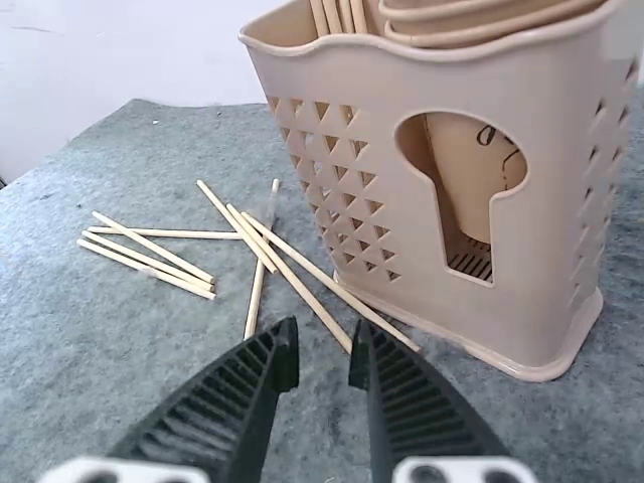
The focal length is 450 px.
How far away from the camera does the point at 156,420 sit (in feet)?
0.297

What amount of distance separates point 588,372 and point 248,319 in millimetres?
185

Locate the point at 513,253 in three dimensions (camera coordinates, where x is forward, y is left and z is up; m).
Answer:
(0.170, -0.068, -0.004)

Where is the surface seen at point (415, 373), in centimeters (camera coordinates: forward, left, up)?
(10.5, -1.9, -3.0)

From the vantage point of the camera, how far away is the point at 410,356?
112 mm

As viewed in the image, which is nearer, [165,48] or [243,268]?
[243,268]

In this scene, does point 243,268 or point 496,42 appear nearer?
point 496,42

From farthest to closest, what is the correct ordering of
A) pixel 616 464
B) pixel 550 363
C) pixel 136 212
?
pixel 136 212
pixel 550 363
pixel 616 464

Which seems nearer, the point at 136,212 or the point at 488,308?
the point at 488,308

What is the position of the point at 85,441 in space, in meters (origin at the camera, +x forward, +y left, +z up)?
(0.249, 0.135, -0.109)

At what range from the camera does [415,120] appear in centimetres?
17.8

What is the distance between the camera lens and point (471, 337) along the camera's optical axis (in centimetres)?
22.5

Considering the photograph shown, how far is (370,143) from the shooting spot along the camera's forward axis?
0.182 metres

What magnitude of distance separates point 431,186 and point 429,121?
25 millimetres

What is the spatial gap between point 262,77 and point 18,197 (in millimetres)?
466

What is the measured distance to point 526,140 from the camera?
13.9 cm

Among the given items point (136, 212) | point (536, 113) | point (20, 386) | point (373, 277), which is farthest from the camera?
point (136, 212)

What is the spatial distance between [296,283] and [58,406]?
0.522ft

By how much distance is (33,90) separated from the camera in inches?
33.84

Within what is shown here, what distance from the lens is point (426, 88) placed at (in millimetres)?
148

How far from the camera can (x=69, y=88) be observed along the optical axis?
0.808m

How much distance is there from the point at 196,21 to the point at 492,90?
0.559 m

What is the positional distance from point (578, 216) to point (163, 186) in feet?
1.326
